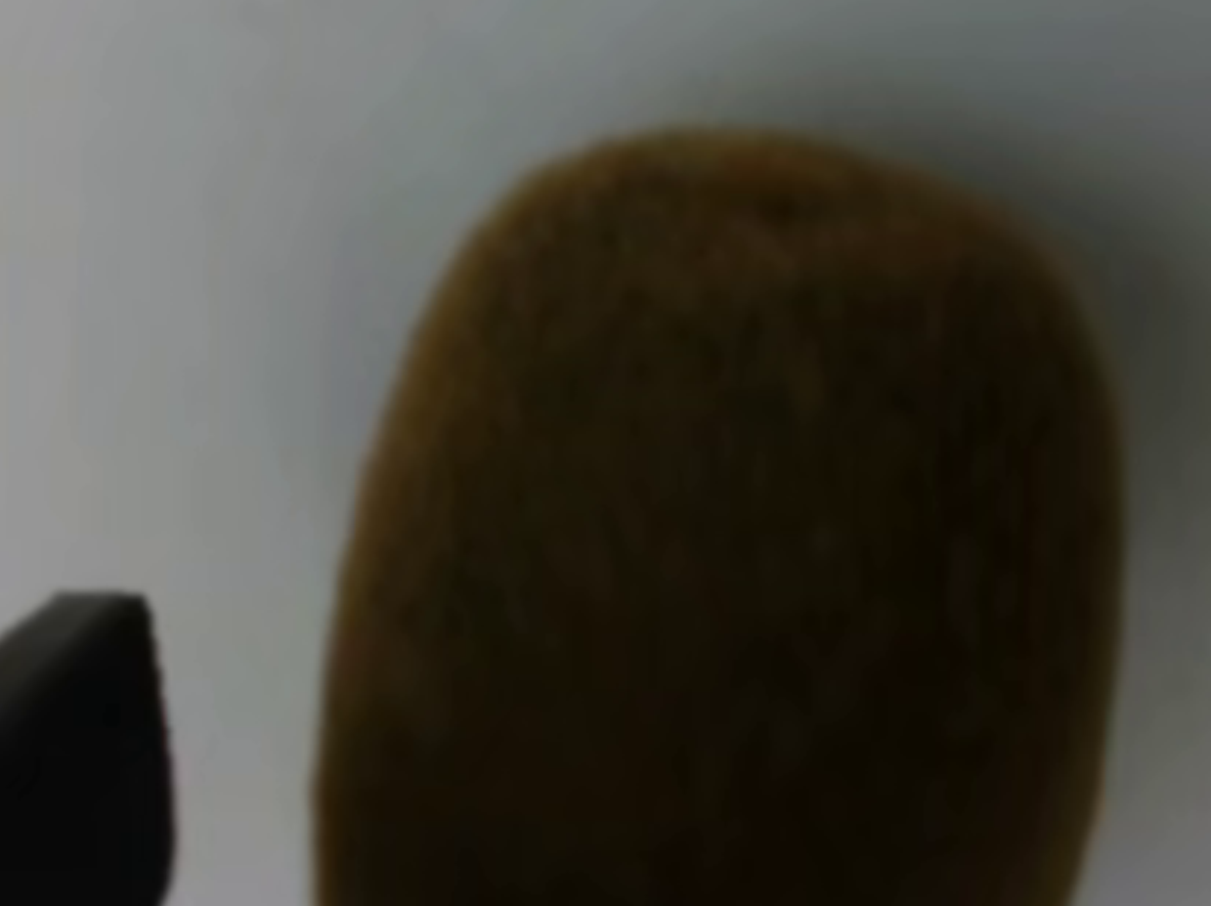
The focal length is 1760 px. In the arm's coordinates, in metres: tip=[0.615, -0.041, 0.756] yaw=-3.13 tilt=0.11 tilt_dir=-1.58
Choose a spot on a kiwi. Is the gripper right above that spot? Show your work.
Kiwi: at (725, 535)
Where the gripper would land: (792, 676)
Offset right in the image ≈ -0.005 m
Offset up in the image ≈ 0.010 m
Image right, in the arm's axes = (cos(yaw), sin(yaw)) = (cos(-3.13), sin(-3.13)) = (-1.000, -0.012)
Image up, in the arm's axes = (-sin(yaw), cos(yaw)) = (0.012, -1.000)
Move = offset right · image right + offset up · image up = -0.005 · (-1.000, -0.012) + 0.010 · (0.012, -1.000) = (0.005, -0.010) m
Target = tip + move = (0.615, -0.041) + (0.005, -0.010) = (0.620, -0.051) m
Length of the move = √(0.005² + (-0.010)²) = 0.011 m
Lined up (within 0.02 m)? 0.011 < 0.02, so yes
